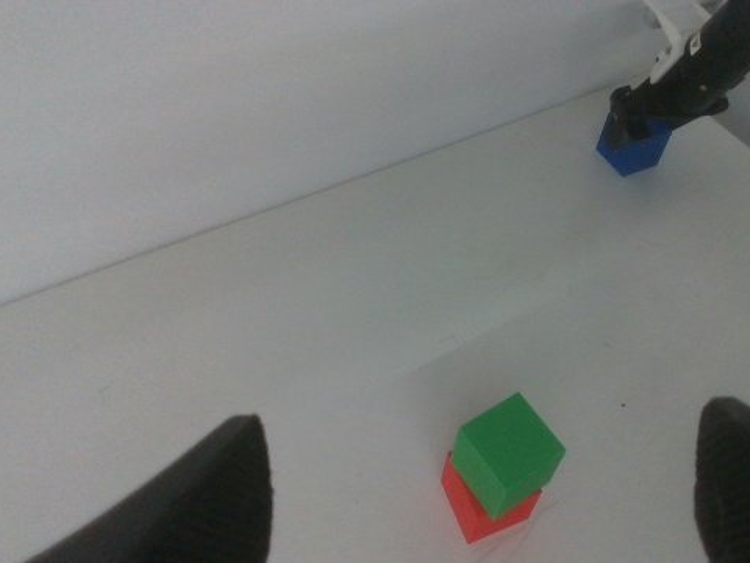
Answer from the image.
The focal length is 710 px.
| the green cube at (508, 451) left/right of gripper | right |
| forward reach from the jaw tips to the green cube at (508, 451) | 0.266 m |
